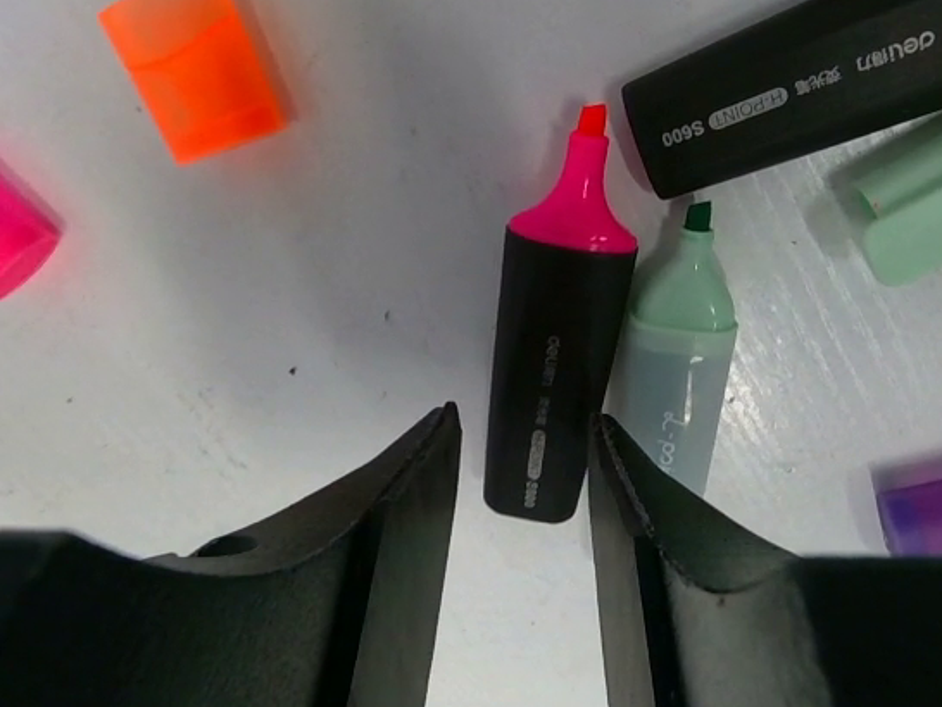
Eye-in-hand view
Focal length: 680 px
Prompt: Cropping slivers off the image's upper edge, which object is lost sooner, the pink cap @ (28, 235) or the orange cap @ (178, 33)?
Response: the orange cap

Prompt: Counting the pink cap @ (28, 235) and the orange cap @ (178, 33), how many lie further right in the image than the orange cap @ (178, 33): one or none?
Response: none

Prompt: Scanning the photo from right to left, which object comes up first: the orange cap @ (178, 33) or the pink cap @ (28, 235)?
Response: the orange cap

